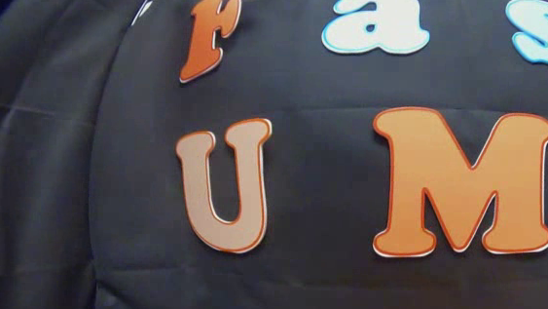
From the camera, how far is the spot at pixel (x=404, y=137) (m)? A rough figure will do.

0.54 metres

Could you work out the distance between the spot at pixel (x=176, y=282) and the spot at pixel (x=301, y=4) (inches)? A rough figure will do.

33 inches

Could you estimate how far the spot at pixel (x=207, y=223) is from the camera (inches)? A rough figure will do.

27 inches

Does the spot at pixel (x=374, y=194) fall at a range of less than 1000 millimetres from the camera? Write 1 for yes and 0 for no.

1

